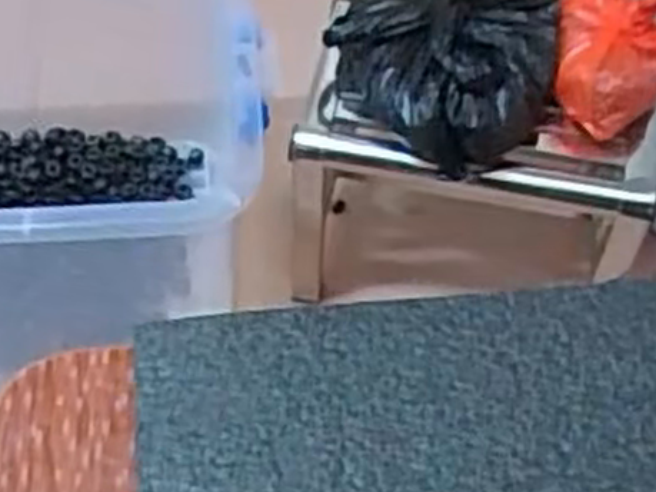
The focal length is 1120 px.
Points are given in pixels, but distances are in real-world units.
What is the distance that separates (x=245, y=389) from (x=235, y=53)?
568 millimetres

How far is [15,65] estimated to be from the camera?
114.6 centimetres

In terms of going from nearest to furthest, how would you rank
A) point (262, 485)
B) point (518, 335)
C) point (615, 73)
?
point (262, 485), point (518, 335), point (615, 73)

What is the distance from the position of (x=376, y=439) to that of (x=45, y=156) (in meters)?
0.809

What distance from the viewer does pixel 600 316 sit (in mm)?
386

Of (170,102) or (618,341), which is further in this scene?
(170,102)

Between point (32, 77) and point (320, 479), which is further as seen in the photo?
point (32, 77)

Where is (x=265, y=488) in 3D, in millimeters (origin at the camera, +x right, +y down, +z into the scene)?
(-19, 74, 341)

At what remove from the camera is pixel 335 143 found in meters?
0.900

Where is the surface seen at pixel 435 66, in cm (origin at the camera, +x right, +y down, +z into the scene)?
(8.1, -13.6, 84.1)

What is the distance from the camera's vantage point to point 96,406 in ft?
1.214

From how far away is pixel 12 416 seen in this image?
0.365 m

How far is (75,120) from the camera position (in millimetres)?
1195

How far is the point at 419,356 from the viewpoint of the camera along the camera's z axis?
372mm

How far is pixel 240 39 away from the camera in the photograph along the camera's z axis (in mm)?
886

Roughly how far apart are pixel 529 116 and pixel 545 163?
4.1 centimetres

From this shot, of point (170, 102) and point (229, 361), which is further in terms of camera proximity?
point (170, 102)

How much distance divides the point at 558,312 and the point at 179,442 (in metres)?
0.137

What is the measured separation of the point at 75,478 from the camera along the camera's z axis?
35.4 cm

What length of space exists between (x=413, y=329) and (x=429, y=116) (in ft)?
1.599

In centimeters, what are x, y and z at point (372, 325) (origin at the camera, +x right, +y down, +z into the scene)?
(1.5, 2.7, 37.9)

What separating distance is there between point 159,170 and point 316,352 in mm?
760

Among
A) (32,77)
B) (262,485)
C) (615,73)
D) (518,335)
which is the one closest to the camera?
(262,485)
